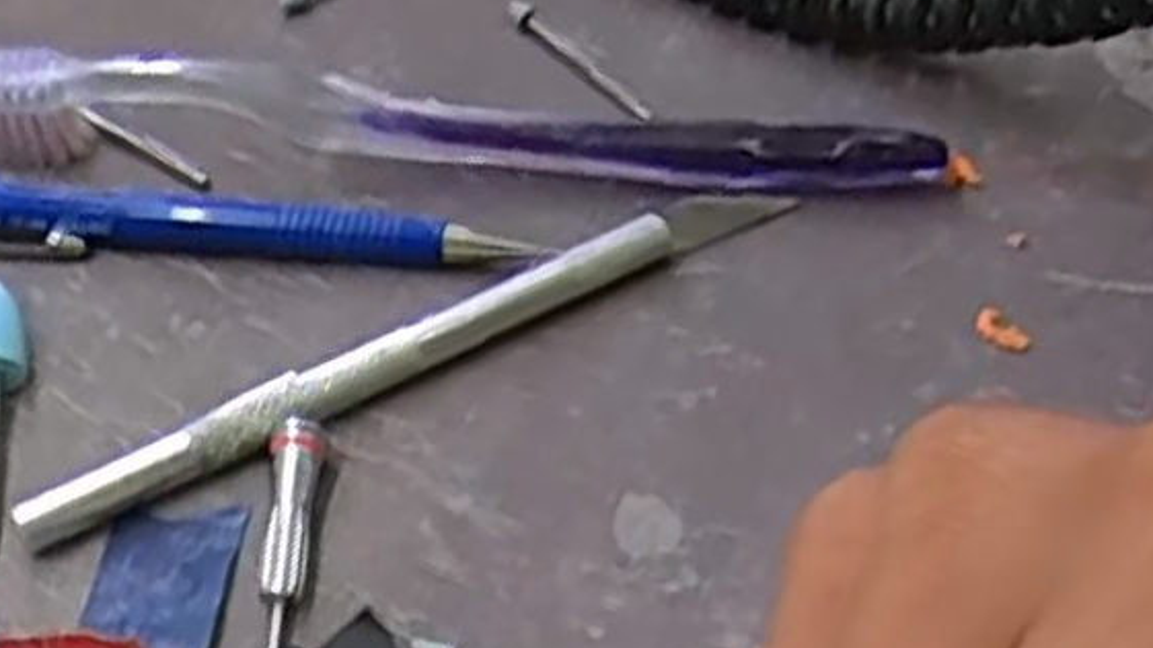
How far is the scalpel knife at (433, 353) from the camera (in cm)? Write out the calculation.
Opposite edges: (15, 538), (767, 199)
True size across the line of sight ≈ 13.2 cm
Size in pixels = sqrt((767 - 15)^2 + (538 - 199)^2) = 825 px
Focal length ≈ 1610 px
Distance from the camera = focal length * true size / size in pixels = 1610 * 13.2 / 825 = 25.8 cm
